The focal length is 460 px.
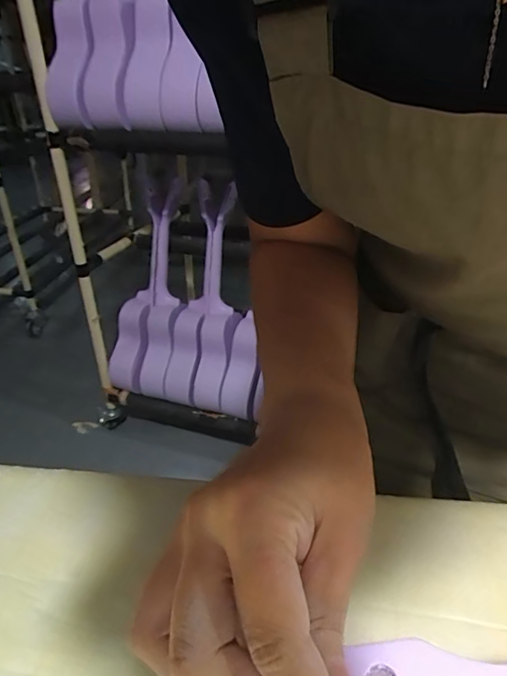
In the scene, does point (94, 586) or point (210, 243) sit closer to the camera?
point (94, 586)

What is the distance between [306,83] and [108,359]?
113.7 centimetres

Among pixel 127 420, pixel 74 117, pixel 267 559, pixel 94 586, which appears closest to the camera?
pixel 267 559

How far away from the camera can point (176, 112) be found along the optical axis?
0.81 m

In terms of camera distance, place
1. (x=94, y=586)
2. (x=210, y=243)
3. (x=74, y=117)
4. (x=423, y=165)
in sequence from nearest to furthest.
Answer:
(x=423, y=165)
(x=94, y=586)
(x=74, y=117)
(x=210, y=243)

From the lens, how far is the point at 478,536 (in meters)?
0.23

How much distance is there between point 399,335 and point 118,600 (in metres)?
0.27

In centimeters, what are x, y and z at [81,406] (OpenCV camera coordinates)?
(-69.8, 27.9, 184.4)

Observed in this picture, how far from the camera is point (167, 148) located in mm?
970

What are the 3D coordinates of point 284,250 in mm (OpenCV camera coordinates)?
(21, -60, 313)

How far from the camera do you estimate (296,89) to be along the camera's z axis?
0.20 m

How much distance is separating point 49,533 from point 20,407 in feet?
5.36

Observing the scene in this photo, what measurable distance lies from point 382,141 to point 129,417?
132.6 cm

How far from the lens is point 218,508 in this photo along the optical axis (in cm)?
14.7

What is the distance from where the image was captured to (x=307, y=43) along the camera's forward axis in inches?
7.30

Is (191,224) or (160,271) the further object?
(191,224)

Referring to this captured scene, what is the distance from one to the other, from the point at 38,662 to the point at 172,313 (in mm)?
1044

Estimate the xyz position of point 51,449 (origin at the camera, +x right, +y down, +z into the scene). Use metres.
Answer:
(-0.712, 0.395, 1.601)

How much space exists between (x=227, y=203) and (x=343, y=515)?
40.45 inches

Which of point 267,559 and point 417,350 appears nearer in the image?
point 267,559

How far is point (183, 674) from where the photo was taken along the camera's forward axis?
130 millimetres

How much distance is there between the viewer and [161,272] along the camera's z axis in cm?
120.8

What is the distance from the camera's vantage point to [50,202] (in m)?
2.33
